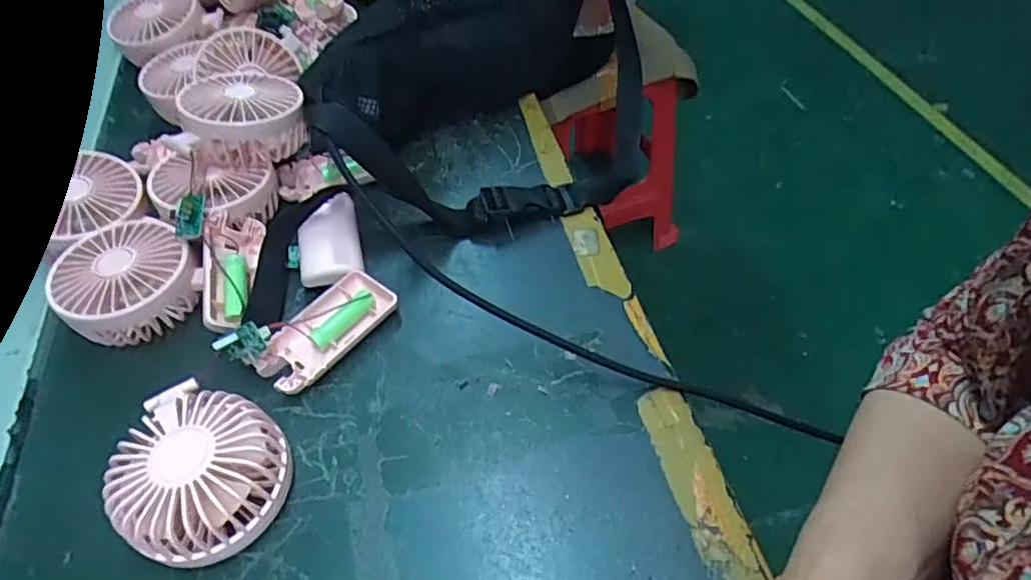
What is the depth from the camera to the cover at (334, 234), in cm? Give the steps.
Edges: (330, 198), (330, 285)
Physical span across the view: about 6.3 cm
Apparent span = 285 - 198 = 87 px
Focal length: about 610 px
Distance = focal length * physical span / apparent span = 610 * 6.3 / 87 = 44.2 cm
